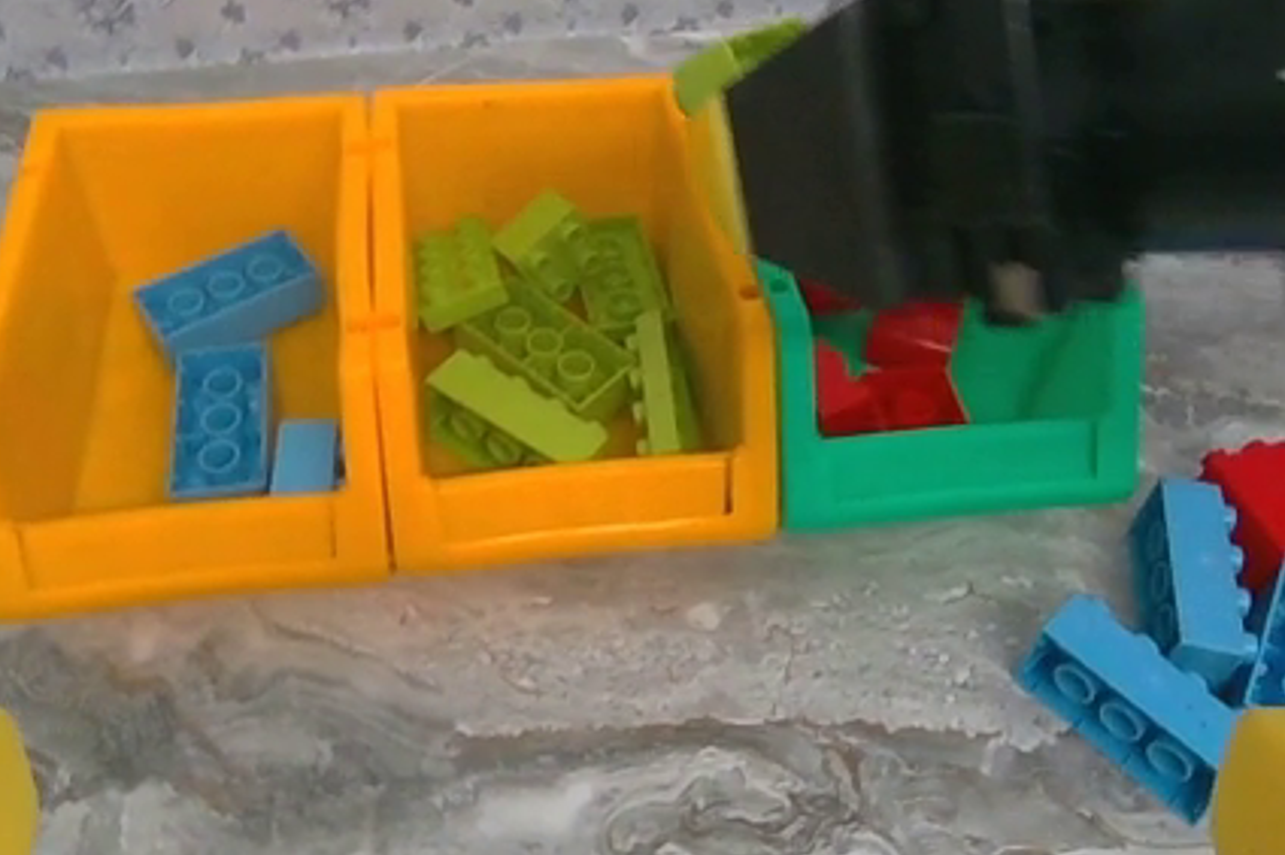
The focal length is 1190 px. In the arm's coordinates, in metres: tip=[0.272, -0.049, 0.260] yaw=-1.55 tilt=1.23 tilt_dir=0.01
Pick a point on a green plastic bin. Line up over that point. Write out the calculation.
Green plastic bin: at (1050, 389)
Where the gripper would land: below the picture
Offset right in the picture ≈ 0.159 m
Offset up in the picture ≈ 0.241 m
Picture right, in the arm's axes = (cos(yaw), sin(yaw)) = (cos(-1.55), sin(-1.55)) = (0.021, -1.000)
Picture up, in the arm's axes = (-sin(yaw), cos(yaw)) = (1.000, 0.021)
Move = offset right × picture right + offset up × picture up = 0.159 × (0.021, -1.000) + 0.241 × (1.000, 0.021) = (0.244, -0.154) m
Target = tip + move = (0.272, -0.049) + (0.244, -0.154) = (0.516, -0.203) m
Distance to move = √(0.244² + (-0.154)²) = 0.289 m
Lined up before moving (within 0.02 m)? 0.289 ≥ 0.02, so no
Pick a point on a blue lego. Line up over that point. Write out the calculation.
Blue lego: at (1150, 714)
Where the gripper would land: below the picture
Offset right in the picture ≈ 0.157 m
Offset up in the picture ≈ 0.119 m
Picture right, in the arm's axes = (cos(yaw), sin(yaw)) = (cos(-1.55), sin(-1.55)) = (0.021, -1.000)
Picture up, in the arm's axes = (-sin(yaw), cos(yaw)) = (1.000, 0.021)
Move = offset right × picture right + offset up × picture up = 0.157 × (0.021, -1.000) + 0.119 × (1.000, 0.021) = (0.122, -0.155) m
Target = tip + move = (0.272, -0.049) + (0.122, -0.155) = (0.394, -0.204) m
Distance to move = √(0.122² + (-0.155)²) = 0.197 m
Lined up before moving (within 0.02 m)? 0.197 ≥ 0.02, so no
